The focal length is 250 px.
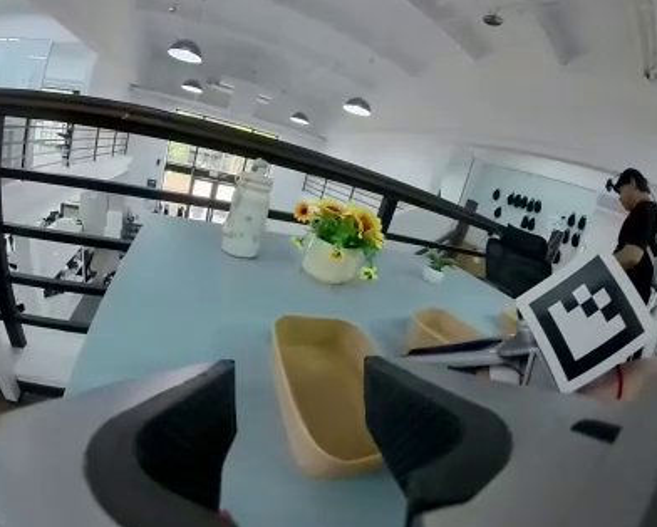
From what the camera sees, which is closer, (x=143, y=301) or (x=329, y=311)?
(x=143, y=301)

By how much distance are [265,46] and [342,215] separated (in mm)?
5391

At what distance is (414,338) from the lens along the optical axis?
1.239 feet

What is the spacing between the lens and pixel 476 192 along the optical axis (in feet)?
17.357

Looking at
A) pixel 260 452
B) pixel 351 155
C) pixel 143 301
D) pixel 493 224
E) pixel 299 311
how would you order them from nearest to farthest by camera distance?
pixel 260 452
pixel 143 301
pixel 299 311
pixel 493 224
pixel 351 155

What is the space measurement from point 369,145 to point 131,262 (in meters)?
6.031

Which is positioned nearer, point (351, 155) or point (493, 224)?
point (493, 224)

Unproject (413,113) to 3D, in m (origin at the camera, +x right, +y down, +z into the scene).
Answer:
(1.722, -2.902, 4.396)

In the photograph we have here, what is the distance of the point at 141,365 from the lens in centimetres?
19.6

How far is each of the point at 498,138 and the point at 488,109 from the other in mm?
526

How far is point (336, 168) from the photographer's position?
0.822 metres

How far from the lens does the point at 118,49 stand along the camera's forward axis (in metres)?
2.720

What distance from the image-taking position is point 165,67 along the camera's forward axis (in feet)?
13.249

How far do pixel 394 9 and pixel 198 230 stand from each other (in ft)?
14.112

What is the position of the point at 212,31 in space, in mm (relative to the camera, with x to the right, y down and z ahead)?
(-2083, -4300, 3269)

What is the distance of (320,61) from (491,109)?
331.1cm

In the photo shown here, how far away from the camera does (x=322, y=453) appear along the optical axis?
0.150 meters

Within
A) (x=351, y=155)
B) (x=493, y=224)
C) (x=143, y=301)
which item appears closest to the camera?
(x=143, y=301)

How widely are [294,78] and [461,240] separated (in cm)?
486.0

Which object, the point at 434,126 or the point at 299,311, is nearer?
the point at 299,311

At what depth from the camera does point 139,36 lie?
9.554 ft

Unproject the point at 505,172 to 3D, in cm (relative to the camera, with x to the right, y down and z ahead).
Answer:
(383.1, -186.1, 470.4)

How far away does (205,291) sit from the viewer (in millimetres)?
344
